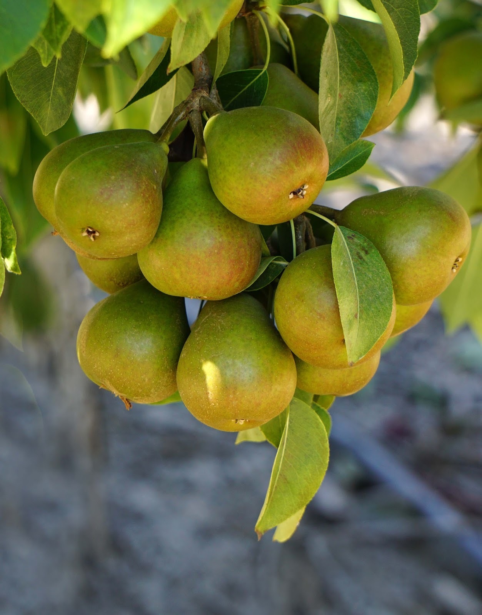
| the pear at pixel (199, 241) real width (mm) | 63 |
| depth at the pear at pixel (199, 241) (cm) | 47.4 |
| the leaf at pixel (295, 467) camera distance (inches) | 20.8 |
